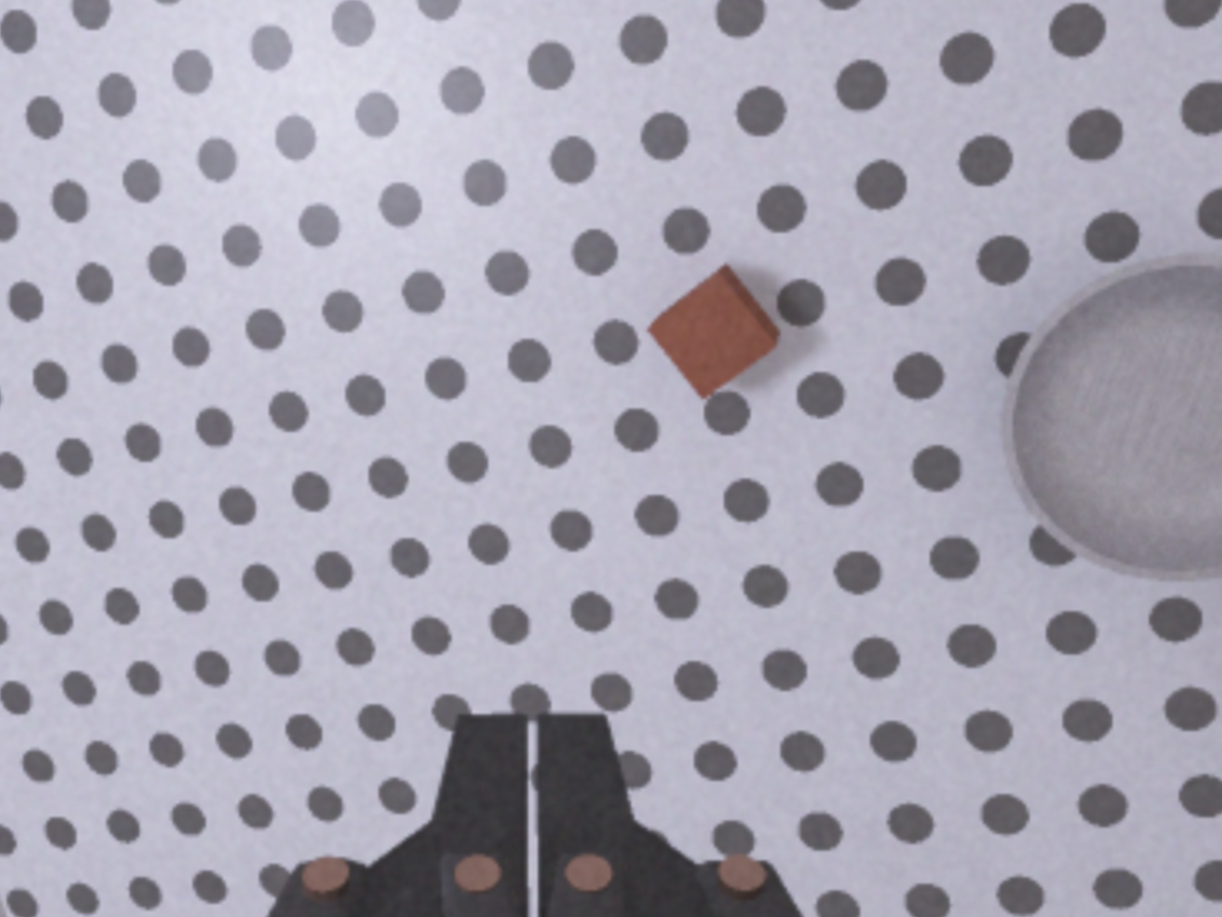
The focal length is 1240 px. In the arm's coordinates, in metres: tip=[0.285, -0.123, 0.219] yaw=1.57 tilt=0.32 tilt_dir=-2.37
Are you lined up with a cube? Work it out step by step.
Cube: at (715, 330)
Spot straight below the gripper: (699, 387)
Offset right in the picture: about 0.004 m
Offset up in the picture: about 0.016 m
Picture right, in the arm's axes = (cos(yaw), sin(yaw)) = (cos(1.57), sin(1.57)) = (0.001, 1.000)
Picture up, in the arm's axes = (-sin(yaw), cos(yaw)) = (-1.000, 0.001)
Move = offset right * picture right + offset up * picture up = 0.004 * (0.001, 1.000) + 0.016 * (-1.000, 0.001) = (-0.016, 0.004) m
New position = tip + move = (0.285, -0.123) + (-0.016, 0.004) = (0.269, -0.119) m
Length of the move = sqrt((-0.016)^2 + 0.004^2) = 0.016 m
Lined up (within 0.02 m)? 0.016 < 0.02, so yes
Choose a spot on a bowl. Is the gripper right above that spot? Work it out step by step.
Bowl: at (1187, 416)
Spot straight below the gripper: (699, 387)
Offset right in the picture: about 0.133 m
Offset up in the picture: about -0.009 m
Picture right, in the arm's axes = (cos(yaw), sin(yaw)) = (cos(1.57), sin(1.57)) = (0.001, 1.000)
Picture up, in the arm's axes = (-sin(yaw), cos(yaw)) = (-1.000, 0.001)
Move = offset right * picture right + offset up * picture up = 0.133 * (0.001, 1.000) + (-0.009) * (-1.000, 0.001) = (0.009, 0.133) m
New position = tip + move = (0.285, -0.123) + (0.009, 0.133) = (0.294, 0.010) m
Length of the move = sqrt(0.009^2 + 0.133^2) = 0.133 m
Lined up (within 0.02 m)? 0.133 >= 0.02, so no
